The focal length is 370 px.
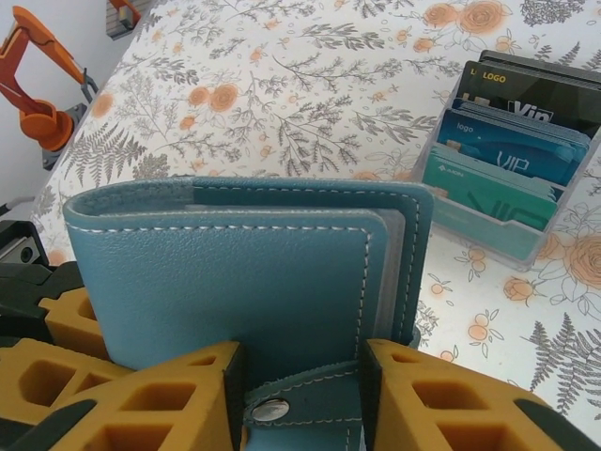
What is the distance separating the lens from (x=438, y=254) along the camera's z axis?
0.308 meters

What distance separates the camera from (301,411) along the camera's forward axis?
9.6 centimetres

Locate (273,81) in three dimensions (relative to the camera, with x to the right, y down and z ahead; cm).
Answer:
(-3.3, -16.9, 43.5)

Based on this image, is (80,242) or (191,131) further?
(191,131)

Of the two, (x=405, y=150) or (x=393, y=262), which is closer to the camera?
(x=393, y=262)

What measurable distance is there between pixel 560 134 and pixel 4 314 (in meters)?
0.303

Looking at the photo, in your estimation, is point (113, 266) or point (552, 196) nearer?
point (113, 266)

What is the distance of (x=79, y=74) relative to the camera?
1.970 ft

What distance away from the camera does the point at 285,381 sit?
0.294 ft

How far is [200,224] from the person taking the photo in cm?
7.2

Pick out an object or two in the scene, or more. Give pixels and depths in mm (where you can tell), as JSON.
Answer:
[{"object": "card holder", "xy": [236, 283], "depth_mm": 78}, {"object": "credit cards", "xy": [512, 155], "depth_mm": 261}, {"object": "clear stand", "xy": [488, 242]}, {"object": "closure strap", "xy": [310, 393], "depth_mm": 93}]

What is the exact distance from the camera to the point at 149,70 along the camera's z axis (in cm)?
52.8

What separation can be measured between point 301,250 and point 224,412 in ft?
0.113

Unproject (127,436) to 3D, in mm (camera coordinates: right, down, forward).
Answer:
(-28, 34, 59)

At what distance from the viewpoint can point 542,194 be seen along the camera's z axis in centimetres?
24.6

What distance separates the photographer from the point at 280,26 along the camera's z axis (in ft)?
1.508

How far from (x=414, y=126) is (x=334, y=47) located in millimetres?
144

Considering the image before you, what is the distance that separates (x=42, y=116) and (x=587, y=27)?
703mm
